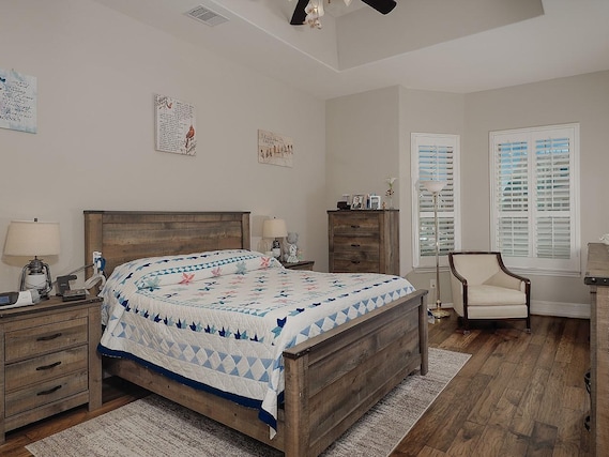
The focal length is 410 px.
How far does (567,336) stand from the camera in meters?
4.18

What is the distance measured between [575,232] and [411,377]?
311 cm

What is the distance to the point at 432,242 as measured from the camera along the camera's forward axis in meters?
5.45

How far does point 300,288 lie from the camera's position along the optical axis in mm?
2795

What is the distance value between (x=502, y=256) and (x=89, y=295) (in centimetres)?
476

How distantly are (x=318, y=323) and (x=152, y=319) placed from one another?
3.44 feet

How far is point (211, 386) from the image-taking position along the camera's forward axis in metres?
2.16

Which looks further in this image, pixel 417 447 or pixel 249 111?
pixel 249 111

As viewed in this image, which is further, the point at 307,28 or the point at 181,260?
the point at 307,28

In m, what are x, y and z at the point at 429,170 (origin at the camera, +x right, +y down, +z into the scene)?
(1.64, -0.76, 5.43)

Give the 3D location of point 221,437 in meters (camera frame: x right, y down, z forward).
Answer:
(-0.48, 1.19, 2.34)

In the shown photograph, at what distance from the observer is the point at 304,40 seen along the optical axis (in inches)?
163

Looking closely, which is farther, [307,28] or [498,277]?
[498,277]

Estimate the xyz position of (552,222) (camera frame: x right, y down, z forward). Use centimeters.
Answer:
(300, -8, 503)

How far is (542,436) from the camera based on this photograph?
2358 millimetres

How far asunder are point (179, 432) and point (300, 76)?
3908 mm

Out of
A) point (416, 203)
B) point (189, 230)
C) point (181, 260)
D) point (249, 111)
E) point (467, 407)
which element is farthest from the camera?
point (416, 203)

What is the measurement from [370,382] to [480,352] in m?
1.72

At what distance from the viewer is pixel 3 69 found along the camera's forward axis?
2668 mm

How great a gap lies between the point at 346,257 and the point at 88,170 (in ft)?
9.70

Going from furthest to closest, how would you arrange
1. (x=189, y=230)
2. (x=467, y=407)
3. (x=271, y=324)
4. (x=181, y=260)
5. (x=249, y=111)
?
(x=249, y=111) → (x=189, y=230) → (x=181, y=260) → (x=467, y=407) → (x=271, y=324)

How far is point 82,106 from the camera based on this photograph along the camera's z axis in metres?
3.10

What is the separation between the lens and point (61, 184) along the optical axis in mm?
2977
